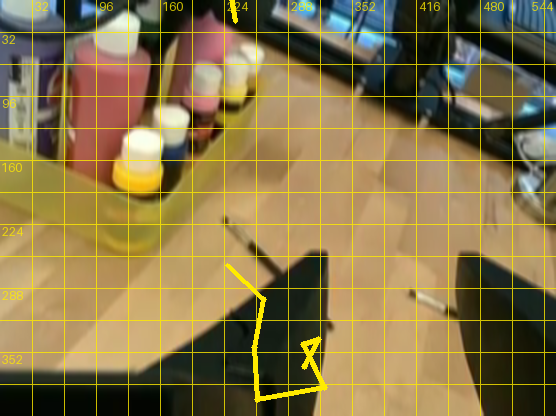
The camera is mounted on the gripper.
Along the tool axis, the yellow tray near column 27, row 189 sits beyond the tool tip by 25 cm.
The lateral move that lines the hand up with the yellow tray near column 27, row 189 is 24 cm to the left.
